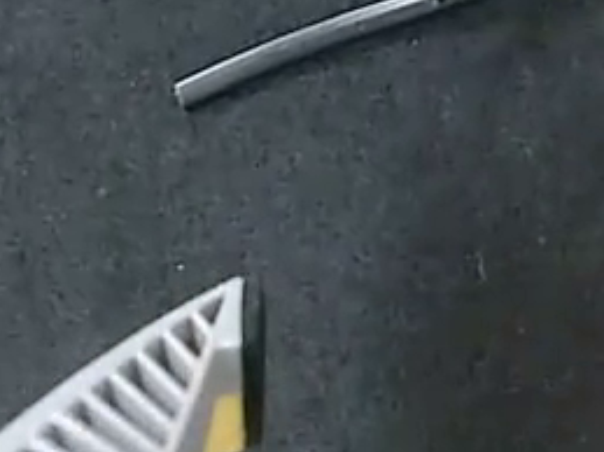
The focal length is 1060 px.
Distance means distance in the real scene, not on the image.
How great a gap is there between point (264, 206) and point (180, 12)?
1.42 inches

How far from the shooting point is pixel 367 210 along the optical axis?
6.44 inches

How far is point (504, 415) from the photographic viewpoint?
0.155 metres

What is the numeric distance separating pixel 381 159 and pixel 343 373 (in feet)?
0.109

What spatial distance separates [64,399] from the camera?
105 mm

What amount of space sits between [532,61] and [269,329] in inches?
2.29

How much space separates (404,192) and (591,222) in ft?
0.092

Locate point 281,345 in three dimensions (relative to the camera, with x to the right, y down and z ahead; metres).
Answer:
(-0.003, 0.018, 0.162)

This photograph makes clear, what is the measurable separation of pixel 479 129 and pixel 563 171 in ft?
0.046

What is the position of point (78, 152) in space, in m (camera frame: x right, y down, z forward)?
(-0.036, -0.012, 0.172)

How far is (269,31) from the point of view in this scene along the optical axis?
17.1 centimetres

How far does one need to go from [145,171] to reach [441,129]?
48mm

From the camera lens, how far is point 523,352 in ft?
0.514

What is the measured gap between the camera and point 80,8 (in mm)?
177

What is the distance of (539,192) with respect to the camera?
160 millimetres

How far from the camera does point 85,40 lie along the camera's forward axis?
175mm

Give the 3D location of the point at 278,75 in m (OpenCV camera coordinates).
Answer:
(-0.004, -0.024, 0.169)

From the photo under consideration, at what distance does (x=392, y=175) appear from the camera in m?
0.164
